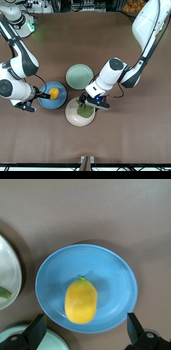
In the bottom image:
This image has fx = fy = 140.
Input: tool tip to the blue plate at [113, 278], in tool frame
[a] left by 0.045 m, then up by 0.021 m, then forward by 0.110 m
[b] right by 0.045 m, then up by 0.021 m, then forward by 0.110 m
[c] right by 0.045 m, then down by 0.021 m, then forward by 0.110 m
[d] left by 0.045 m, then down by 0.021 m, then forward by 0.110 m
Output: [b]
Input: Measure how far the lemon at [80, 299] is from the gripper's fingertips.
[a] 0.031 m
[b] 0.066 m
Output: [b]
